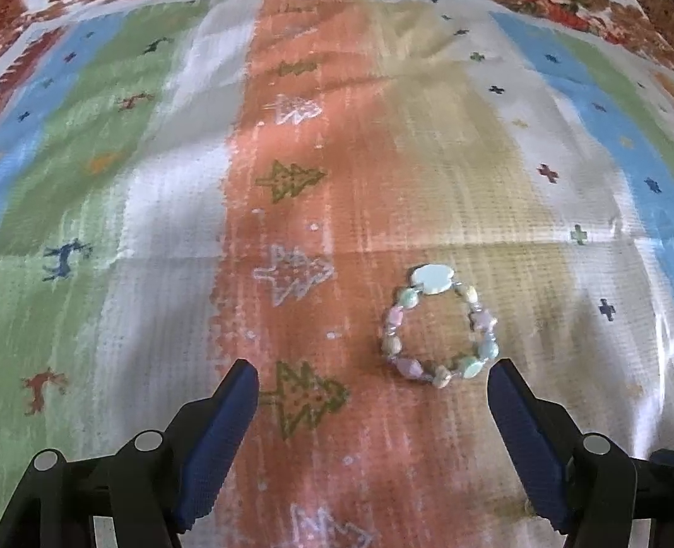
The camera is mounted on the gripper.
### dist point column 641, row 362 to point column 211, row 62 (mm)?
Around 415 mm, point to point.

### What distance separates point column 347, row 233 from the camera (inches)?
Maybe 9 in.

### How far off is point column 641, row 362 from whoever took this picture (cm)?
Point column 641, row 362 sits about 19 cm away.

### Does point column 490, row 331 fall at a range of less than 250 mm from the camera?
yes

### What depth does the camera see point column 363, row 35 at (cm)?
About 34 cm from the camera.

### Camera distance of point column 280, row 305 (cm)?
Point column 280, row 305 sits about 20 cm away.

